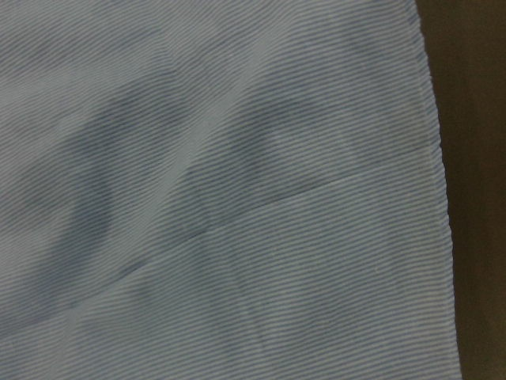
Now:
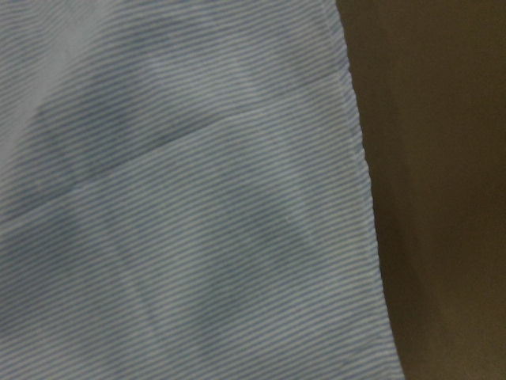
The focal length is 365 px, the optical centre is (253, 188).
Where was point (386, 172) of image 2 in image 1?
[469, 239]
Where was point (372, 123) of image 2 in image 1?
[460, 196]
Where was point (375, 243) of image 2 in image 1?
[452, 296]
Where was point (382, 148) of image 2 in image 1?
[467, 218]
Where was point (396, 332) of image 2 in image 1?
[466, 374]
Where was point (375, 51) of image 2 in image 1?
[467, 133]
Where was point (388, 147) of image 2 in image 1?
[473, 217]
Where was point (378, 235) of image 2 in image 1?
[457, 291]
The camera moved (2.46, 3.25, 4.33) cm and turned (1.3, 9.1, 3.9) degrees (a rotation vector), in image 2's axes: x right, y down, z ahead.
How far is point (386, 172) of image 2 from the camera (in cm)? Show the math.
Match in image 1: (469, 239)
Lens distortion: small
Corrected for the turn = (469, 239) rotated by (-1.3, -9.1, -3.9) degrees = (400, 231)
Shift in y = 231 - 172 = 59 px
Pixels from centre = 231 - 188 = 43 px
Depth = (focal length * move down - pixels from centre * move ahead) / shift = (365 * 3.25 - 43 * 4.33) / 59 = (1186.25 - 186.19) / 59 = 1000.06 / 59 = 17.0 cm
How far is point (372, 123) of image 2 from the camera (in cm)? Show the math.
Match in image 1: (460, 196)
Lens distortion: small
Corrected for the turn = (460, 196) rotated by (-1.3, -9.1, -3.9) degrees = (390, 192)
Shift in y = 192 - 123 = 69 px
Pixels from centre = 192 - 188 = 4 px
Depth = (focal length * move down - pixels from centre * move ahead) / shift = (365 * 3.25 - 4 * 4.33) / 69 = (1186.25 - 17.32) / 69 = 1168.93 / 69 = 16.9 cm
